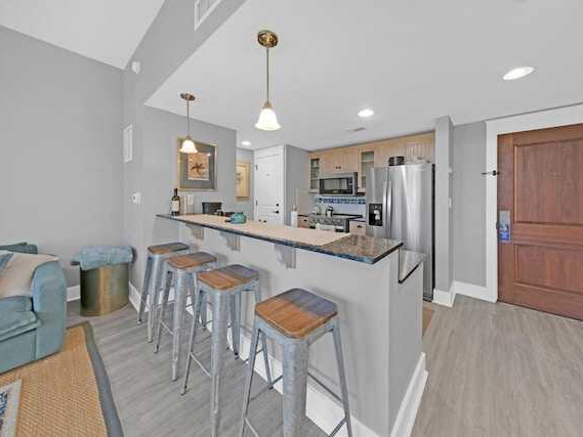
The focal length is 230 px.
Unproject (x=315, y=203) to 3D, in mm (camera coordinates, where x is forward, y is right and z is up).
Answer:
(4983, 522, 325)

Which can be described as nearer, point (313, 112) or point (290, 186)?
point (313, 112)

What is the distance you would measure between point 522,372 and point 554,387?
0.55 ft

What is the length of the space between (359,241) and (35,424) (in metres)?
1.99

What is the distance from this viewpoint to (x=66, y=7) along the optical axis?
86.3 inches

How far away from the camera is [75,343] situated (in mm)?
2056

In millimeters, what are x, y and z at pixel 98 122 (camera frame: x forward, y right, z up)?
(2991, -2369, 1189)

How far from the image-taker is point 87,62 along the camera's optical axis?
290cm

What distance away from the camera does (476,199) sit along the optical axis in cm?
289

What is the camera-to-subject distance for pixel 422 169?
9.50 feet

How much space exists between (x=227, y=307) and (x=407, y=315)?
1.02 meters

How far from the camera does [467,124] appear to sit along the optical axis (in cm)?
293

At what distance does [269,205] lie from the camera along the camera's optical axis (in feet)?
15.2

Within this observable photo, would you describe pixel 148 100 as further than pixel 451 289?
No

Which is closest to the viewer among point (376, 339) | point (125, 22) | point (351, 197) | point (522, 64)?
point (376, 339)

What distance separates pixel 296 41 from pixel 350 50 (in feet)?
1.20

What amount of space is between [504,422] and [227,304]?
1715 mm

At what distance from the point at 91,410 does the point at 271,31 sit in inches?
95.7

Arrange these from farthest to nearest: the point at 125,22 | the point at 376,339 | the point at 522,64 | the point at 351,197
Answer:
the point at 351,197, the point at 125,22, the point at 522,64, the point at 376,339

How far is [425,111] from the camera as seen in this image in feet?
8.28

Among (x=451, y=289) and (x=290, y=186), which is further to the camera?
(x=290, y=186)

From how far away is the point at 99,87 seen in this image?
298 cm

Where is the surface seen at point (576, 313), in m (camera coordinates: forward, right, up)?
(2.34, 3.00, -1.00)
